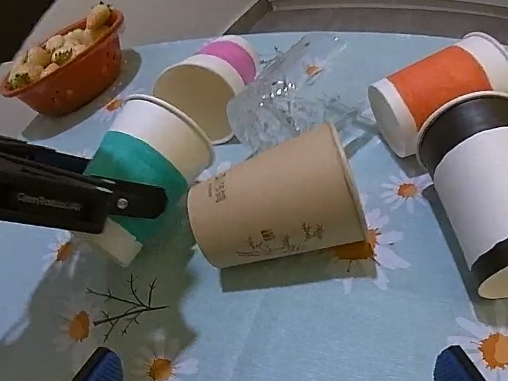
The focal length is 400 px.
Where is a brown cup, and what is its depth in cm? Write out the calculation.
Pixel: (292, 200)
Endpoints: (193, 233), (352, 179)
Span in pixels = √((352 - 193)² + (233 - 179)²) = 168 px
True span ≈ 8.7 cm
Depth = focal length × true span / span in pixels = 400 × 8.7 / 168 = 20.7 cm
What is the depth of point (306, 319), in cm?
21.5
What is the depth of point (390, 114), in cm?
23.6
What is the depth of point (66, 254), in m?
0.290
